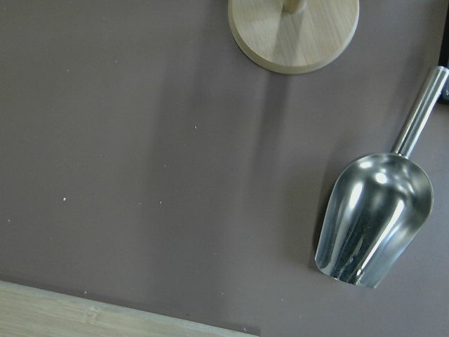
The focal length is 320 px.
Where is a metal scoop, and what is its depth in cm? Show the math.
Position in the image: (371, 217)
Edge pixels: (366, 155), (431, 204)
Size in pixels = √((431 − 366)² + (204 − 155)²) = 81 px
Actual size ≈ 8.1 cm
Distance from the camera = focal length × actual size ÷ size in pixels = 320 × 8.1 ÷ 81 = 32.0 cm
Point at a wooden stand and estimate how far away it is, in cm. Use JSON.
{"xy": [292, 31], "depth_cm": 37.3}
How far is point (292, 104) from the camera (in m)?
0.38
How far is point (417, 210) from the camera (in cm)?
32.9
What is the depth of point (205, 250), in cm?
37.1
